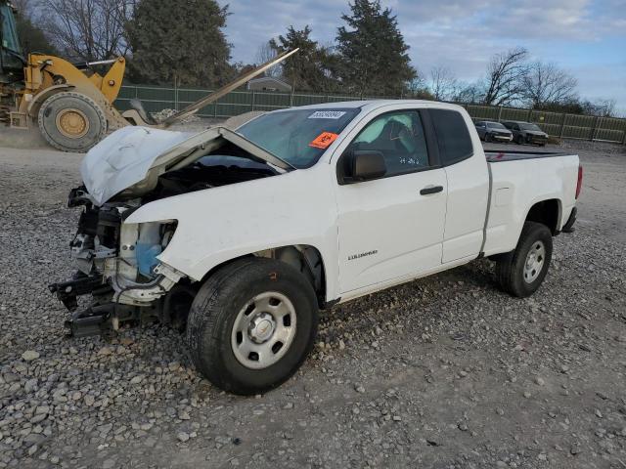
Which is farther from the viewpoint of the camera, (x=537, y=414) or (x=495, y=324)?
(x=495, y=324)

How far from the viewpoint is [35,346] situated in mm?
3568

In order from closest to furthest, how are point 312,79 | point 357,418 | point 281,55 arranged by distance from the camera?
point 357,418
point 281,55
point 312,79

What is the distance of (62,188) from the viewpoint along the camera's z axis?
877 centimetres

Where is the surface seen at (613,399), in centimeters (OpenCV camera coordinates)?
(207, 113, 338)

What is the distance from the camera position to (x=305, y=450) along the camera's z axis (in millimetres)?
2713

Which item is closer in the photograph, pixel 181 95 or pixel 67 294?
pixel 67 294

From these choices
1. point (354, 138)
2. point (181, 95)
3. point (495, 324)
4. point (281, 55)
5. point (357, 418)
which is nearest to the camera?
point (357, 418)

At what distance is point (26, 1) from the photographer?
47000 millimetres

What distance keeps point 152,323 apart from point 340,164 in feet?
6.67

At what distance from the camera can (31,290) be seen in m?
4.47

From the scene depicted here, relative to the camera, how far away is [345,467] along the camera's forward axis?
2.60 metres

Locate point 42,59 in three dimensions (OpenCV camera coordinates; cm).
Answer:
(-720, -468, 1309)

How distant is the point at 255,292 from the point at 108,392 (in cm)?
115

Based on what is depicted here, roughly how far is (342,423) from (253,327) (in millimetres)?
792

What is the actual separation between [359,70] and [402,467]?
155ft

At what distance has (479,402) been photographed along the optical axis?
325 cm

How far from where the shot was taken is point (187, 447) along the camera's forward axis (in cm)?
269

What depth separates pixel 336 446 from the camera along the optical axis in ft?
9.05

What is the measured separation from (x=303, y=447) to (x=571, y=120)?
42.7 m

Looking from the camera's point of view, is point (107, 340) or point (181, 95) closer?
point (107, 340)

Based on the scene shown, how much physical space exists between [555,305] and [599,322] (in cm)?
44

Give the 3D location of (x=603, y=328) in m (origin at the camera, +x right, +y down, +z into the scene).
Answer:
(2.70, 0.87, 4.55)
